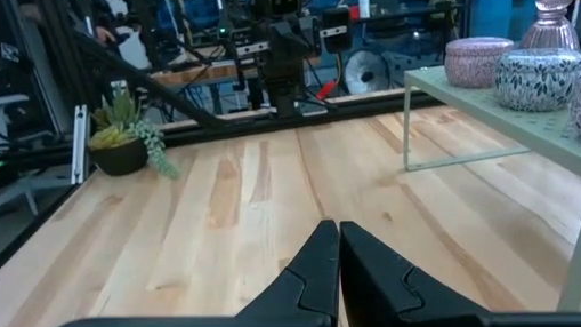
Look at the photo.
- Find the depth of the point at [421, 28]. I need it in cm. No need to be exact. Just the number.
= 390
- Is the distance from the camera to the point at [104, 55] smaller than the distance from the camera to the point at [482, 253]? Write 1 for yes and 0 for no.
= 0
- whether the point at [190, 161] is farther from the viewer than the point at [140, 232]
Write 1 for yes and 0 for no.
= 1
